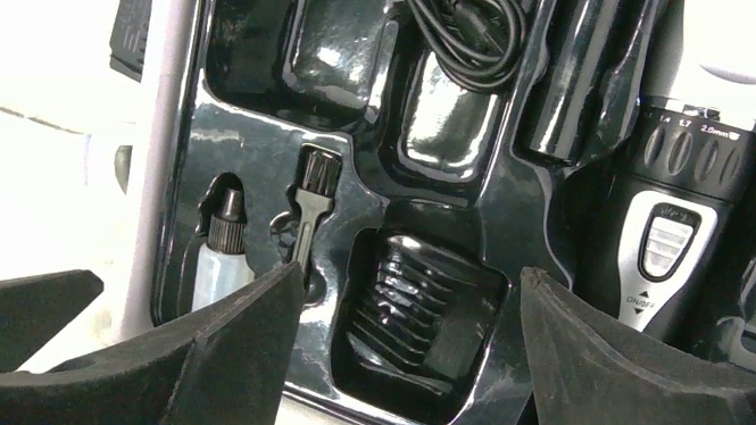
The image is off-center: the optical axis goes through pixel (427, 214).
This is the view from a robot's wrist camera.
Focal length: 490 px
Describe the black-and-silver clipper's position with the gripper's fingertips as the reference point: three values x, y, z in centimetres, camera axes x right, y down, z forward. (9.5, -7.8, -1.4)
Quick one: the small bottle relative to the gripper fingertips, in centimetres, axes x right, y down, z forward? (-6.8, 0.3, 2.7)
